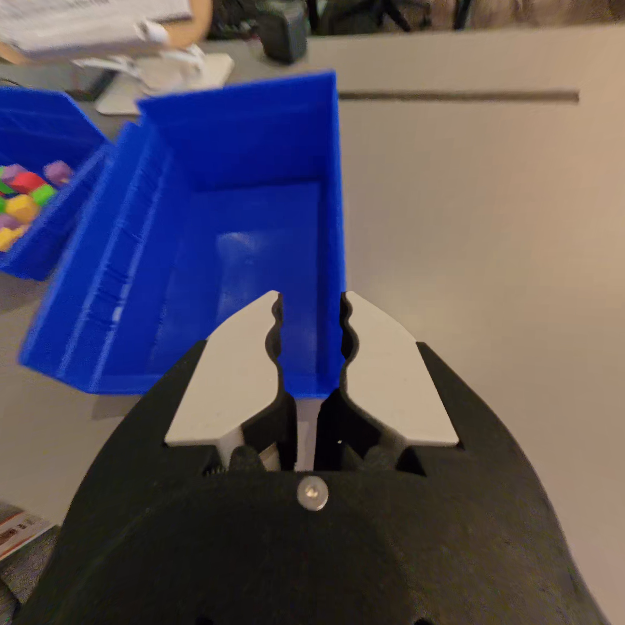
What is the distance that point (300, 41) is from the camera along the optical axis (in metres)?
0.433

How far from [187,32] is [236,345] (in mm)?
442

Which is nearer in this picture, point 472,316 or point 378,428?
point 378,428

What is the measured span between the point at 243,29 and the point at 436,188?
2.662 metres

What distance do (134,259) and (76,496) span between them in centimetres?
25.9

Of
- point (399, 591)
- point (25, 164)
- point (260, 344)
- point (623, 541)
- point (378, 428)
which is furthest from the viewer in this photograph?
point (25, 164)

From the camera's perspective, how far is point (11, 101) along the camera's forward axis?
0.336 metres

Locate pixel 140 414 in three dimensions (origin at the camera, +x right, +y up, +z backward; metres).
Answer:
(-0.045, -0.026, -0.068)

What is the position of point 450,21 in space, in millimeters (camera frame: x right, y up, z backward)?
(900, 1901, -1712)

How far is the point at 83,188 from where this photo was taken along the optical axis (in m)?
0.332

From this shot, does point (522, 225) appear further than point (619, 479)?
Yes

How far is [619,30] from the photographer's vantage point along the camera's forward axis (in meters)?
0.377

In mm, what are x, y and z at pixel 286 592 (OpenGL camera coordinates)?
(-4, -42, -39)

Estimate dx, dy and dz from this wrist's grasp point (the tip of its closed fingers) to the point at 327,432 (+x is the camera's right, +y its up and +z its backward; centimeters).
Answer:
(1.3, -11.1, -7.9)

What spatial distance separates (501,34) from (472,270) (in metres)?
0.436

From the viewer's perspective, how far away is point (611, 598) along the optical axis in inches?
6.52

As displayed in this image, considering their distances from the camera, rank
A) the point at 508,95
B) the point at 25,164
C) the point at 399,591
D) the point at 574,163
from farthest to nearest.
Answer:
the point at 25,164, the point at 508,95, the point at 574,163, the point at 399,591

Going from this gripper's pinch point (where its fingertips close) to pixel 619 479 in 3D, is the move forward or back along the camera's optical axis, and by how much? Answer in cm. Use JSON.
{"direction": "forward", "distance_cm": 4.4}

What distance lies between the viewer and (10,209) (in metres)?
0.349

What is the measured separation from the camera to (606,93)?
0.334 meters

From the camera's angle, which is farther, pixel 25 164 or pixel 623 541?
pixel 25 164

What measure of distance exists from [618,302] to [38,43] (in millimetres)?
718

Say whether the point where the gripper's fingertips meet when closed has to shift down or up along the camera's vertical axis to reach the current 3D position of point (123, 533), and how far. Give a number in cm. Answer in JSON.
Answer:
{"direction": "down", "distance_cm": 4.6}

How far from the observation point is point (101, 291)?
223mm

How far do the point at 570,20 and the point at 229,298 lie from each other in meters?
2.669

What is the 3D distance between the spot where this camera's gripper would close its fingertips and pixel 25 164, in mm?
605

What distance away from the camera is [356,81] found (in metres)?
0.410
